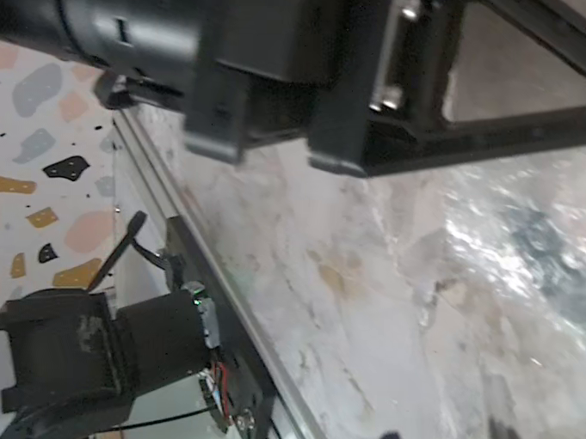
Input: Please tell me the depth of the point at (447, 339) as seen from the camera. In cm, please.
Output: about 25.6 centimetres
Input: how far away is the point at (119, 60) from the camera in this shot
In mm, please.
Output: about 172 millimetres
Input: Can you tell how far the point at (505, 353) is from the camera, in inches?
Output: about 8.8 inches
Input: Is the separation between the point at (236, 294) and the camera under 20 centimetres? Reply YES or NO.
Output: NO
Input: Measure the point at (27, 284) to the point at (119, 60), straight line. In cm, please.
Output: about 71.5 centimetres
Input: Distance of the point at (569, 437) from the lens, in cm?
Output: about 20.2 centimetres
